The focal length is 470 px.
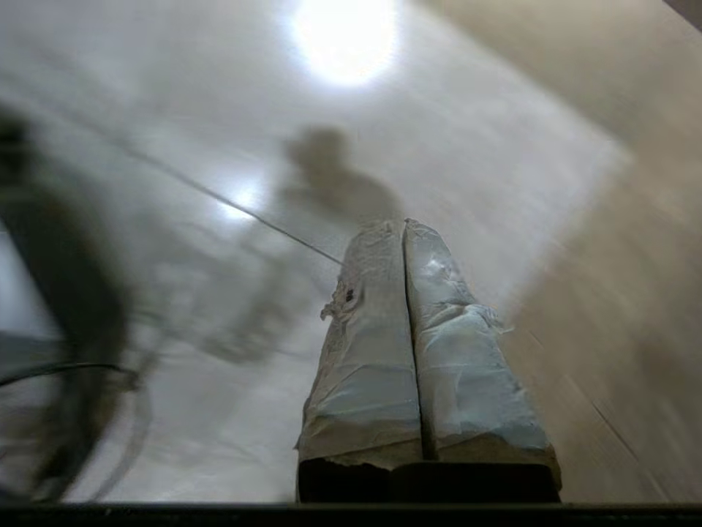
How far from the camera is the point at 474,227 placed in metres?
0.63

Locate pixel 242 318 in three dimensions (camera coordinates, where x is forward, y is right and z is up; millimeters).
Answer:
(662, -150, -77)

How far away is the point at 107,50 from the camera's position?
530mm

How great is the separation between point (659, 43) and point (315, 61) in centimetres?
41.3

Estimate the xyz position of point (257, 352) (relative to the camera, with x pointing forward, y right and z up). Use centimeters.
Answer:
(68.3, -13.3, -12.7)

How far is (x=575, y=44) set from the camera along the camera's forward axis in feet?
1.81

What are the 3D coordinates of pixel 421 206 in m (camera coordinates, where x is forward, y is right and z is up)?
(0.612, 0.092, 0.074)

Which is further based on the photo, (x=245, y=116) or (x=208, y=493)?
(x=208, y=493)

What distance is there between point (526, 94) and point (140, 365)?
2.072ft

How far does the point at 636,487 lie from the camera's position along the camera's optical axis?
0.38m

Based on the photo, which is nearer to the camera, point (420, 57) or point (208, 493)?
point (420, 57)

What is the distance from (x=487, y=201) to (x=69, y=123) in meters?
0.52

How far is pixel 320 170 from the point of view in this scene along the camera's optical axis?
589 millimetres

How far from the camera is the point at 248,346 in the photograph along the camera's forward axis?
2.226 feet

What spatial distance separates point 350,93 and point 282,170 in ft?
0.40

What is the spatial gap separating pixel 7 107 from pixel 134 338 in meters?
0.32

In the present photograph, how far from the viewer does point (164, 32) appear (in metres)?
0.53

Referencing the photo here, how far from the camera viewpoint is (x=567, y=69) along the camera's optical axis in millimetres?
562

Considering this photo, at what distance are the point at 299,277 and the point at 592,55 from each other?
1.489 ft

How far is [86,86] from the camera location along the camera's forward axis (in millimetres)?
541
